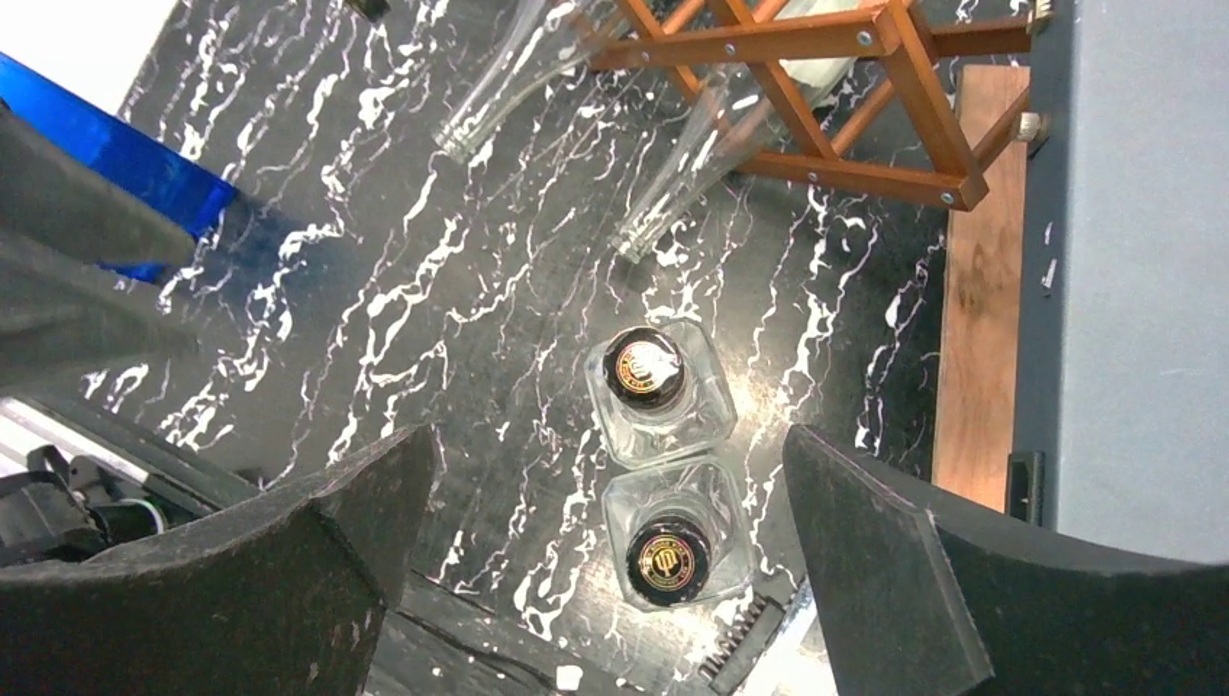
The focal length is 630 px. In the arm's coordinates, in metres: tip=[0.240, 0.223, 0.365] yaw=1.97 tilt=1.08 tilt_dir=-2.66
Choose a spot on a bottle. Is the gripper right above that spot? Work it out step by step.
Bottle: at (654, 376)
Going straight down, the gripper lands at: (663, 459)
Gap right in the image ≈ 0.004 m
Gap up in the image ≈ 0.025 m
Image right, in the arm's axes = (cos(yaw), sin(yaw)) = (cos(1.97), sin(1.97)) = (-0.389, 0.921)
Image up, in the arm's axes = (-sin(yaw), cos(yaw)) = (-0.921, -0.389)
Move = gap right × image right + gap up × image up = 0.004 × (-0.389, 0.921) + 0.025 × (-0.921, -0.389) = (-0.025, -0.006) m
Goal = tip + move = (0.240, 0.223) + (-0.025, -0.006) = (0.215, 0.217) m
Distance to move = √((-0.025)² + (-0.006)²) = 0.026 m
Lined up (within 0.02 m)? 0.026 ≥ 0.02, so no
